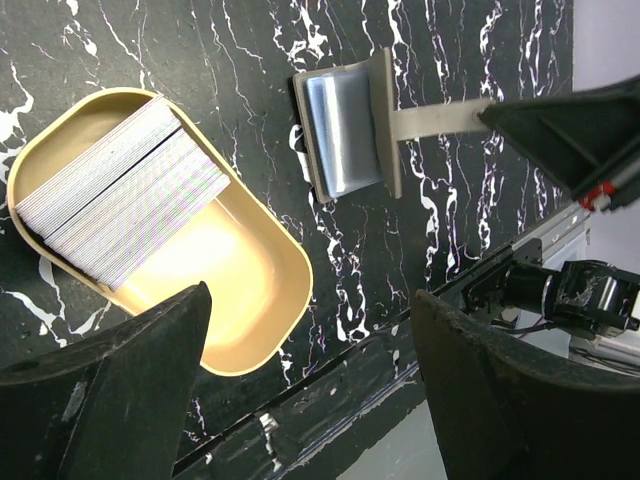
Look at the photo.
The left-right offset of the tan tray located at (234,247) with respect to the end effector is 5.6 cm left.
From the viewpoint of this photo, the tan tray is 28.7 cm away.
